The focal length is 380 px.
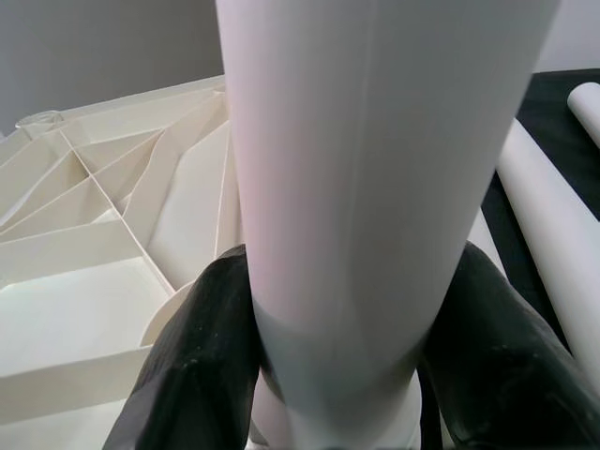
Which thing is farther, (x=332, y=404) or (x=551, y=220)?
(x=551, y=220)

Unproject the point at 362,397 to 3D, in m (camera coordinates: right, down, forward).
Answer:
(0.011, 0.033, 0.070)

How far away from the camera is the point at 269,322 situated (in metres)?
0.064

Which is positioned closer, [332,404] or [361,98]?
[361,98]

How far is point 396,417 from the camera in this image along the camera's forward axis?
0.081 metres

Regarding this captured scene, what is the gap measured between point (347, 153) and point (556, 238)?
0.582 ft

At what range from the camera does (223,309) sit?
0.201 feet

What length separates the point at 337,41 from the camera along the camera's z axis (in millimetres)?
46

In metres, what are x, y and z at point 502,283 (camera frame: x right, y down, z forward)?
(0.034, 0.010, 0.063)

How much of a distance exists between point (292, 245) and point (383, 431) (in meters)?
0.053

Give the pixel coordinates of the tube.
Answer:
(375, 187)

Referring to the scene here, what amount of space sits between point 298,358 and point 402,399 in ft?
0.095

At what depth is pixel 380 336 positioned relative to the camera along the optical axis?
0.061m

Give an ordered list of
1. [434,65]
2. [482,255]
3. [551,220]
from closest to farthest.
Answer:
1. [434,65]
2. [482,255]
3. [551,220]

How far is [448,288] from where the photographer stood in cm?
6.4

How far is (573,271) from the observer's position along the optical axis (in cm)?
16.5

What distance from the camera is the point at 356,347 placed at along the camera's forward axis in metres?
0.061
